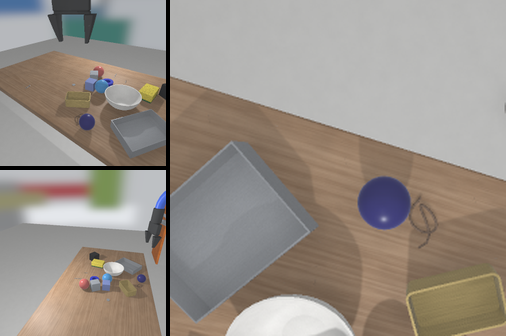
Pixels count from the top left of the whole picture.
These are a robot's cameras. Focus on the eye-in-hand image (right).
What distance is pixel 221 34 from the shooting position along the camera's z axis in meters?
1.45

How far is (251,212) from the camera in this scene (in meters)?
0.43

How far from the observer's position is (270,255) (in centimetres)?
42.5

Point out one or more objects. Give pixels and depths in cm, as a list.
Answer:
- ball (383,202): 34.0 cm
- tray (456,302): 37.7 cm

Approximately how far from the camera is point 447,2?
4.182 feet

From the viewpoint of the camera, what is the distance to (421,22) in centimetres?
129.5

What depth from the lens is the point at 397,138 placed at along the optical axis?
1322mm

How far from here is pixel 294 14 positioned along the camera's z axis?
1.39 metres

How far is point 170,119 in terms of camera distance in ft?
1.46
